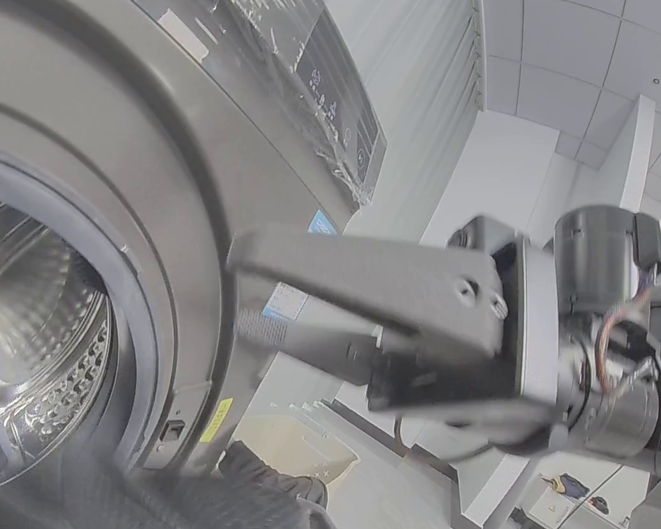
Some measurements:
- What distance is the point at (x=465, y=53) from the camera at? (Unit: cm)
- From the viewpoint of this photo, the point at (x=465, y=53) is 214.0 cm away.
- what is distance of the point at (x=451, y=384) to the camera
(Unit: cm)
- Seen from the camera, the point at (x=451, y=384) lies at a depth of 10.4 cm.
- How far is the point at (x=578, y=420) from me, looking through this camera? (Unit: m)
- The point at (x=578, y=420) sits 0.111 m from the camera.
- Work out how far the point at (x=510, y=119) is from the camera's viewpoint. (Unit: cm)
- The z-distance from the camera to the point at (x=510, y=119) is 278.6 cm.
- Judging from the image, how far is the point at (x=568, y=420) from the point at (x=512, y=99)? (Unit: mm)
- The Euclidean distance from the point at (x=568, y=420) to the point at (x=512, y=99) measures 3270 mm.
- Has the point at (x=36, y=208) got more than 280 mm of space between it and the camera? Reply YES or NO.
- NO.
